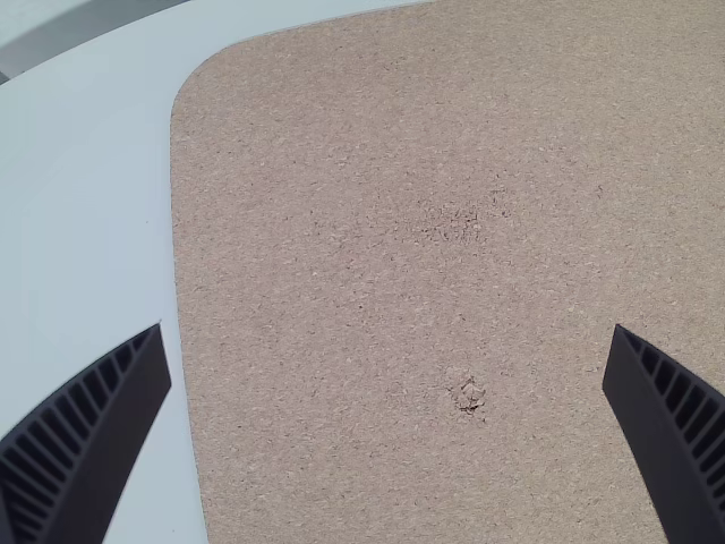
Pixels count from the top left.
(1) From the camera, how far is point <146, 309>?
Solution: I'd say 27 cm.
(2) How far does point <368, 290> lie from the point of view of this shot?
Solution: I'd say 26 cm.
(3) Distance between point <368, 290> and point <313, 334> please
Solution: About 3 cm apart.
